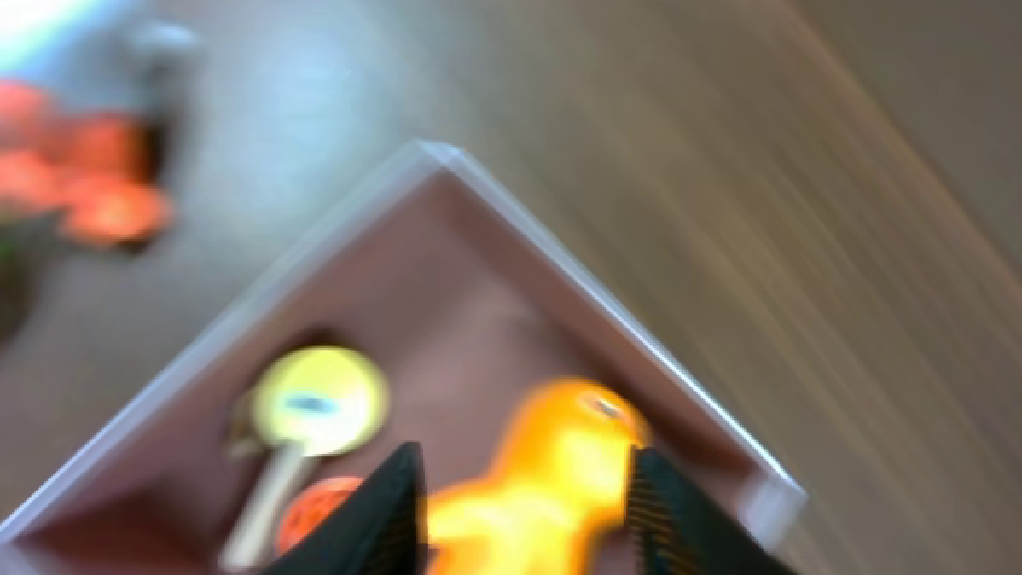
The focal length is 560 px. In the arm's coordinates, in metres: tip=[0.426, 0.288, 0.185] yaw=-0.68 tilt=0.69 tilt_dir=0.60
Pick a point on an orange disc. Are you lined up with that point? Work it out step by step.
Orange disc: at (297, 516)
Where the gripper would land if it went straight down: (452, 419)
Gap right in the image ≈ -0.067 m
Gap up in the image ≈ -0.041 m
Image right, in the arm's axes = (cos(yaw), sin(yaw)) = (cos(-0.68), sin(-0.68)) = (0.778, -0.629)
Image up, in the arm's axes = (-sin(yaw), cos(yaw)) = (0.629, 0.778)
Move = gap right × image right + gap up × image up = -0.067 × (0.778, -0.629) + (-0.041) × (0.629, 0.778) = (-0.078, 0.010) m
Target = tip + move = (0.426, 0.288) + (-0.078, 0.010) = (0.348, 0.298) m
Distance to move = √((-0.078)² + 0.010²) = 0.079 m
Lined up (within 0.02 m)? 0.079 ≥ 0.02, so no
